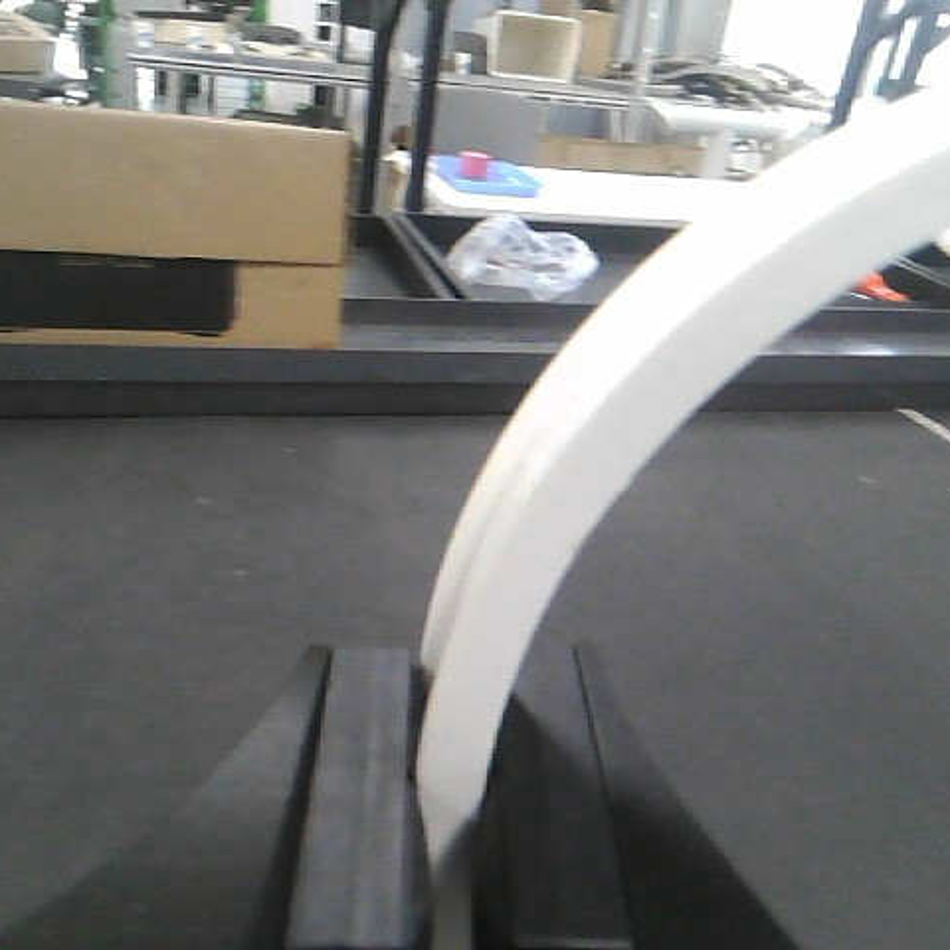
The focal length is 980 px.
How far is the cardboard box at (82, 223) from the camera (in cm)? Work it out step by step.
Physical size ≈ 21.1 cm
Edge pixels: (79, 342), (85, 108)
Size in the image = √((85 - 79)² + (342 - 108)²) = 234 px
Depth = focal length × physical size / size in the image = 980 × 21.1 / 234 = 88.4 cm
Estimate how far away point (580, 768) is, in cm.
8.9
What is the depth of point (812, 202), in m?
0.087
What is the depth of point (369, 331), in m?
1.262
